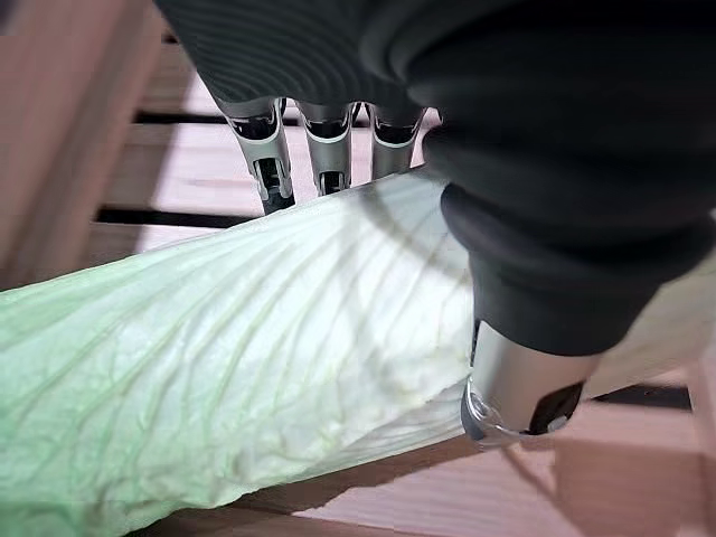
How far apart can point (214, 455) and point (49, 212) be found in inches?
6.83

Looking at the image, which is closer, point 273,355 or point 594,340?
point 594,340

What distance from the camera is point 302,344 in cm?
12.3

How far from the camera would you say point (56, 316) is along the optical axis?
131mm

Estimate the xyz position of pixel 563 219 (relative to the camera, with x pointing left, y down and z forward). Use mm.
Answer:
(-30, -11, 54)

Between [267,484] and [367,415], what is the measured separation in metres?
0.05

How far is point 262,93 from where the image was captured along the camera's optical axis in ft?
0.28

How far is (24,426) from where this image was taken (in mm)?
128

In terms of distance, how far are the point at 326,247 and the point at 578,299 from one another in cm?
8.4

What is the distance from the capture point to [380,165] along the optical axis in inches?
5.62

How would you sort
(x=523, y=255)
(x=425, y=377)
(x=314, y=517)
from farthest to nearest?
(x=314, y=517), (x=425, y=377), (x=523, y=255)

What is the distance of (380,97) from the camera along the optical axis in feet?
0.25

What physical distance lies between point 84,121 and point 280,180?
0.545ft

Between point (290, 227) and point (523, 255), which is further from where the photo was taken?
point (290, 227)

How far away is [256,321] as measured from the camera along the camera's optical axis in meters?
0.12

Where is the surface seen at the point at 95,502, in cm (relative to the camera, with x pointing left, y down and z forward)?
(10.1, 8.0, 13.0)

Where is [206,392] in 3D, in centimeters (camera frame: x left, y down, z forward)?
(5.6, 3.6, 12.4)

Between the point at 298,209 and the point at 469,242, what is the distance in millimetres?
80

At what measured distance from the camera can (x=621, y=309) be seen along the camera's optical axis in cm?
6.3

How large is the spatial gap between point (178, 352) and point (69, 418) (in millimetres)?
49

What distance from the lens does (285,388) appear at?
0.12 metres

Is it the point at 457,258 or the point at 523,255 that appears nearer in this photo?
the point at 523,255

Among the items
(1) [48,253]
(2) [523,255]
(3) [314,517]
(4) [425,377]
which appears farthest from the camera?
(1) [48,253]
